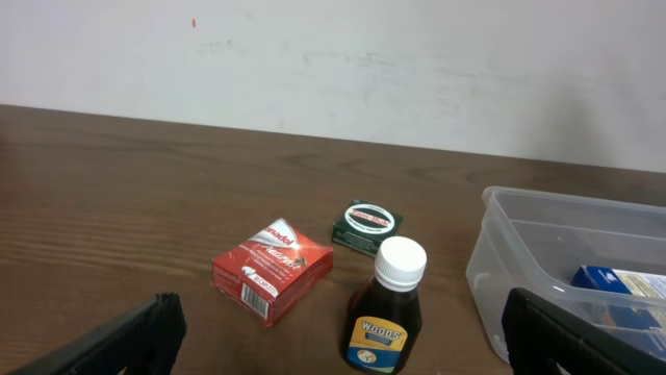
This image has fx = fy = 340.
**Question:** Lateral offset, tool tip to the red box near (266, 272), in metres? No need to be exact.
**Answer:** 0.06 m to the left

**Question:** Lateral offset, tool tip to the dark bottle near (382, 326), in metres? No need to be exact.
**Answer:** 0.03 m to the right

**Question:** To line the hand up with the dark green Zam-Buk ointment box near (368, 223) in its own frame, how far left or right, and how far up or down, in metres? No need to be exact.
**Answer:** 0.04 m to the right, 0.13 m down

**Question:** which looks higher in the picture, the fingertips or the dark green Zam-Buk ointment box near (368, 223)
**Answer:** the dark green Zam-Buk ointment box near (368, 223)

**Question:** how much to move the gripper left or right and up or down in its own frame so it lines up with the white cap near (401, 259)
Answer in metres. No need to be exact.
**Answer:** 0.04 m to the right, 0.06 m down

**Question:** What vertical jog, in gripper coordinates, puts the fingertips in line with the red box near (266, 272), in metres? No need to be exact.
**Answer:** 0.11 m down

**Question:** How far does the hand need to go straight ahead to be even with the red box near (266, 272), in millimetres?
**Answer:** around 150 mm

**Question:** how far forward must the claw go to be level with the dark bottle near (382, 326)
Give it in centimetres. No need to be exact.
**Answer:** around 9 cm

